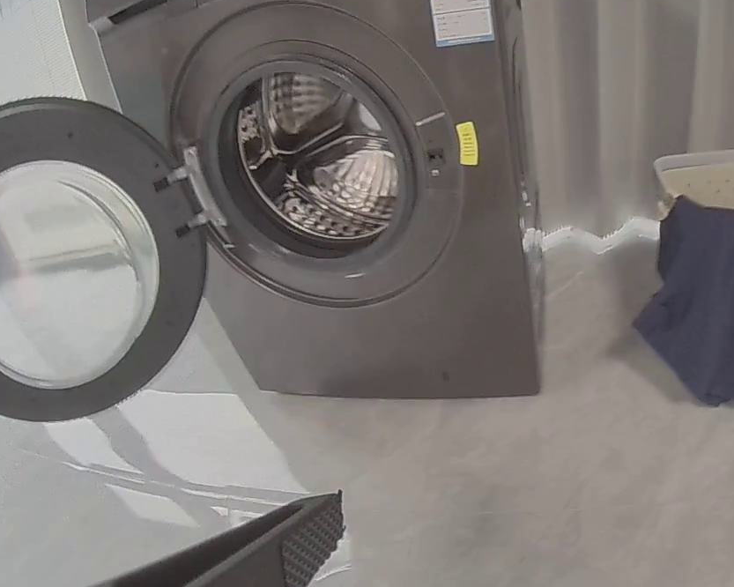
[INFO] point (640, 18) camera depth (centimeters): 82.7
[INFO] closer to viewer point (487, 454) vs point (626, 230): point (487, 454)
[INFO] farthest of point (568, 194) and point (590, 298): point (568, 194)
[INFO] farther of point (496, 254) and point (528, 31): point (528, 31)
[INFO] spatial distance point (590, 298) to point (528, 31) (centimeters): 64.0
